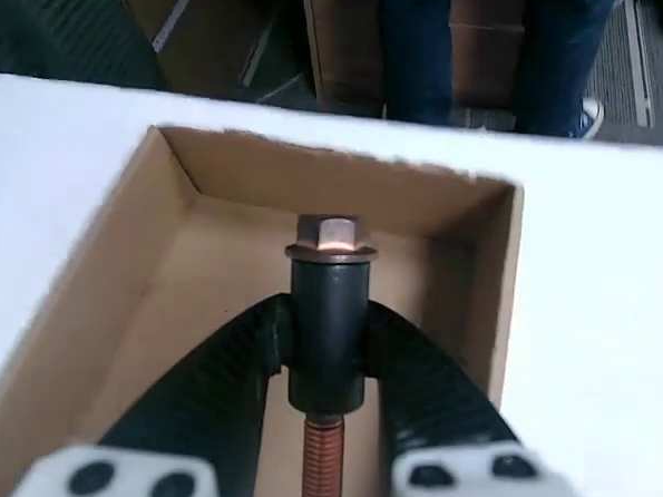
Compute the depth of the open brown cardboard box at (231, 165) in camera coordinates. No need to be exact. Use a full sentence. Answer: The open brown cardboard box at (231, 165) is at a depth of 9 inches.
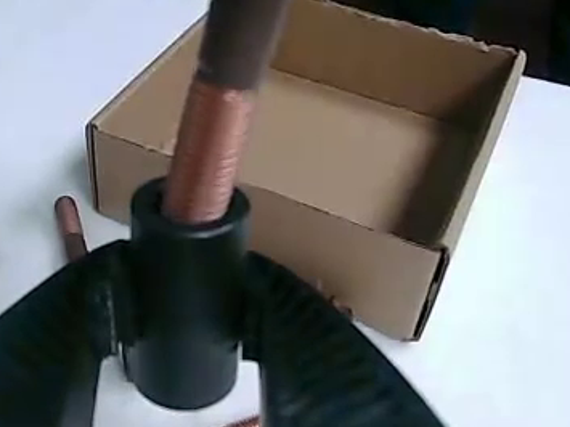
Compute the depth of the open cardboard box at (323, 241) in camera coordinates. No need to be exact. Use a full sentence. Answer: The open cardboard box at (323, 241) is at a depth of 11 inches.
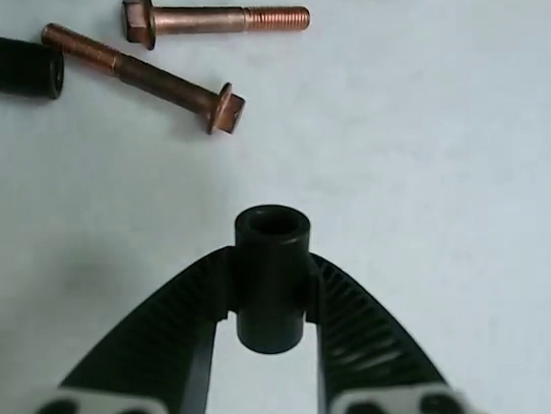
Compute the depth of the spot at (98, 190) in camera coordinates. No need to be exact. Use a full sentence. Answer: The spot at (98, 190) is at a depth of 6 inches.
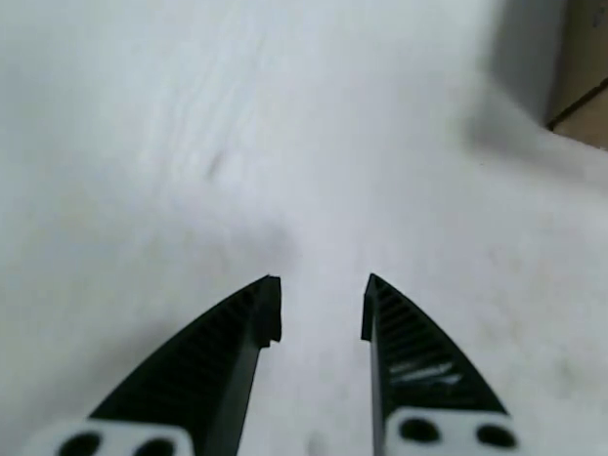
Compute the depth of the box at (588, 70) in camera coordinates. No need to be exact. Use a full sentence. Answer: The box at (588, 70) is at a depth of 7 inches.
